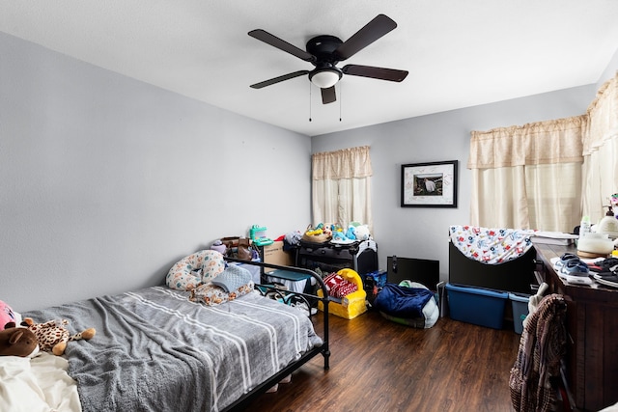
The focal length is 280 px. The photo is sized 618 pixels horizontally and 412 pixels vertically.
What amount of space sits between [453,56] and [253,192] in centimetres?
276

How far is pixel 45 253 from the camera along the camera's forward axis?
219 centimetres

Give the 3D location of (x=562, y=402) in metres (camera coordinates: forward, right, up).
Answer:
(1.59, 1.44, -1.12)

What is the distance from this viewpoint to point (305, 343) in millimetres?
2148

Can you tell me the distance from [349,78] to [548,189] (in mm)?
2493

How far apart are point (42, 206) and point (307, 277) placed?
2725 millimetres

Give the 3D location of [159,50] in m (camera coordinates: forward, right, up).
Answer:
(2.19, -1.17, 1.22)

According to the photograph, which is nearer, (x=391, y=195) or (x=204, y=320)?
(x=204, y=320)

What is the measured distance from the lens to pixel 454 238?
10.5 feet

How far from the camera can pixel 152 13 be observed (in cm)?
176

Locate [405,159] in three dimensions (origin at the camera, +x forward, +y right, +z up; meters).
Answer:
(3.99, 1.38, 0.66)

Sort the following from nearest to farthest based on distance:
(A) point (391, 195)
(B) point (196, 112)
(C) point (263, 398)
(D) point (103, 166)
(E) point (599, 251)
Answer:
(E) point (599, 251) → (C) point (263, 398) → (D) point (103, 166) → (B) point (196, 112) → (A) point (391, 195)

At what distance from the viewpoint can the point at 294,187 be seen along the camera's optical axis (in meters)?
4.63

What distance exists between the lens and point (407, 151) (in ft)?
13.0

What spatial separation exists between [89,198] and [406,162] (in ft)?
12.1

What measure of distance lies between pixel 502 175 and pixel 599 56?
1.33 meters

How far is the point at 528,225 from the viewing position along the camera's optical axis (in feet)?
10.3

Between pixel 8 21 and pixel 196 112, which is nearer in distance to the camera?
pixel 8 21

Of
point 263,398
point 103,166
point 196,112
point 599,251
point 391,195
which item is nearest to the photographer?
point 599,251

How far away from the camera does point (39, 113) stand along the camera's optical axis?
2.15 meters

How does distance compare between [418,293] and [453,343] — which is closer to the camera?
[453,343]

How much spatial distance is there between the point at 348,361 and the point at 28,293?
8.44 feet

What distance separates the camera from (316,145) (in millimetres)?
4941
